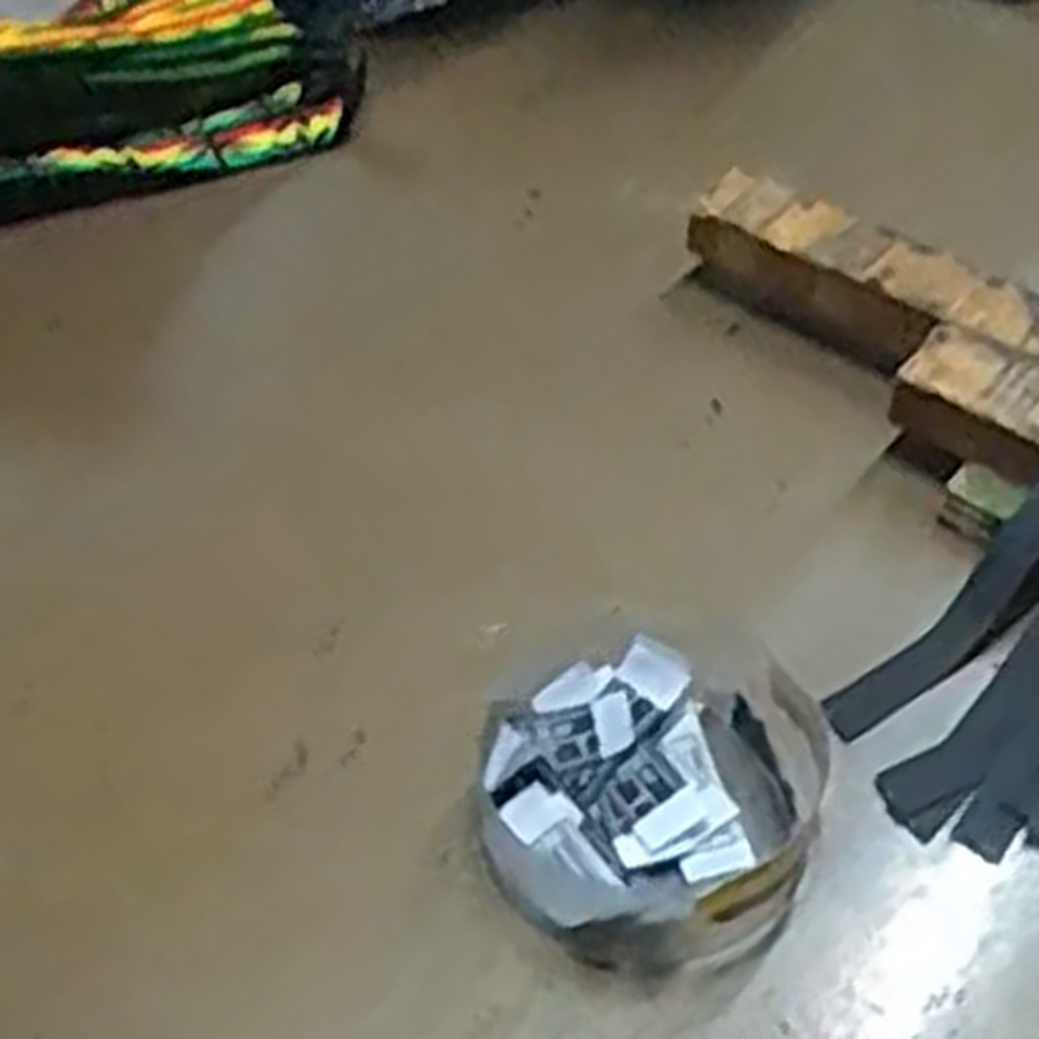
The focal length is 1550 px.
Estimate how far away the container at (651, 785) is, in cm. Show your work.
Edge pixels: (473, 803), (824, 803)
Physical size ~ 10.2 cm
Apparent size = 824 - 473 = 351 px
Distance from the camera = focal length * physical size / apparent size = 1550 * 10.2 / 351 = 45.0 cm
